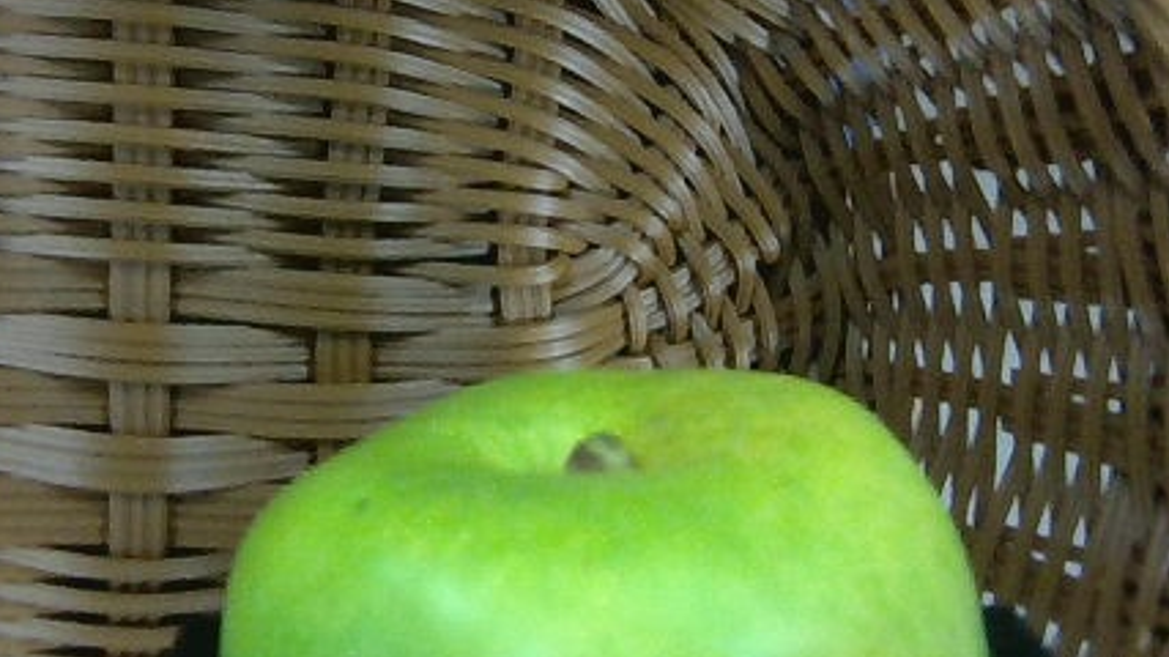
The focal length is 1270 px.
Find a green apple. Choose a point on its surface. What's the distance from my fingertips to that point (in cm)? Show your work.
Where the fingertips would meet: pixel (592, 652), depth ≈ 16.0 cm
Green apple: pixel (581, 611), depth ≈ 11.2 cm
Forward = object depth − fingertip depth = 11.2 − 16.0 = -4.8 cm
Right of the fingertips ≈ -0.4 cm
Down from the fingertips ≈ -2.1 cm
Straight-line distance = √(forward² + right² + down²) = √((-4.8)² + (-0.4)² + (-2.1)²) = 5.3 cm
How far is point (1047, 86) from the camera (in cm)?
18.1
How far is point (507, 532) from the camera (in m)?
0.120
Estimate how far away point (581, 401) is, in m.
0.150
